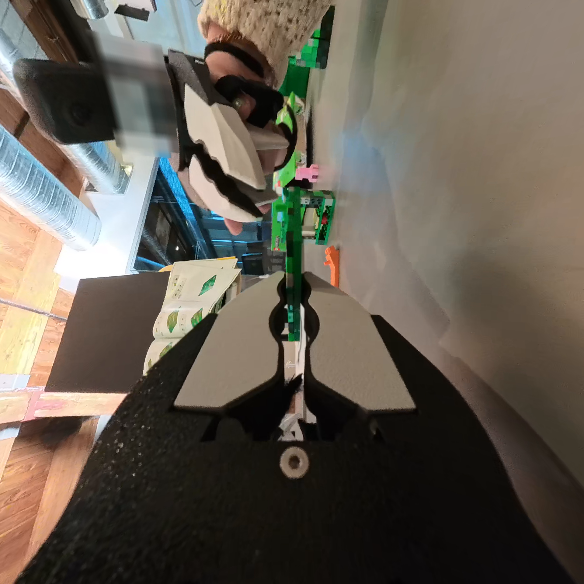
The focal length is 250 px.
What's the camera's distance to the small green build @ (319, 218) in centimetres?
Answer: 31.8 cm
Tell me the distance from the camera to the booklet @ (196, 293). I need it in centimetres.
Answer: 55.0 cm
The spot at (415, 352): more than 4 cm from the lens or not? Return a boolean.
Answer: true
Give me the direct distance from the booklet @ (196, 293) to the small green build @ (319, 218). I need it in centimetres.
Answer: 35.6 cm
